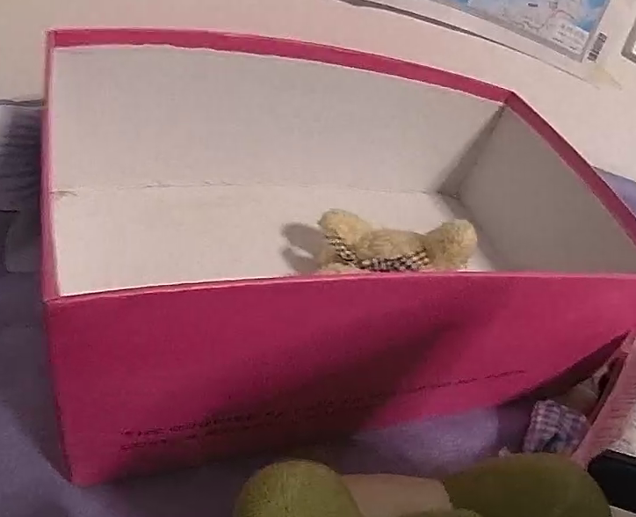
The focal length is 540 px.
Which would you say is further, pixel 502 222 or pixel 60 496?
pixel 502 222

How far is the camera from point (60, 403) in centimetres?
12.9

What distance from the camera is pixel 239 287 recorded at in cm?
12.5

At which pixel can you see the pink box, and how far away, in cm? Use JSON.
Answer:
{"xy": [287, 367], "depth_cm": 15.8}

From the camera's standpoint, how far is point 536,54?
39.3cm

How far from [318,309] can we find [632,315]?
0.591ft

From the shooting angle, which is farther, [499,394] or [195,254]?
[195,254]

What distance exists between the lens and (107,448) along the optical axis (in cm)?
15.3

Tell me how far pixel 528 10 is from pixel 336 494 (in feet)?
1.27

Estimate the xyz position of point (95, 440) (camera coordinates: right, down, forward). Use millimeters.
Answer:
(-68, 52, 147)

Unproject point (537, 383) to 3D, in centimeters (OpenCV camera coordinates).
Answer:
(11.1, 5.8, 25.2)

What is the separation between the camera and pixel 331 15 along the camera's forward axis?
0.32 metres

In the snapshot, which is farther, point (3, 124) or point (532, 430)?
point (3, 124)

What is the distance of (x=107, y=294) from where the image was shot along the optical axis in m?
0.11

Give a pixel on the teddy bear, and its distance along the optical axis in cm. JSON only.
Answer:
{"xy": [391, 245], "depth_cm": 26.3}

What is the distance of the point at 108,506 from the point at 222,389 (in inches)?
2.50

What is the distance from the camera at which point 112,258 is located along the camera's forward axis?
252mm

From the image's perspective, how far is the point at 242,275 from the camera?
26.7 cm

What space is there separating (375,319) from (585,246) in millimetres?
203
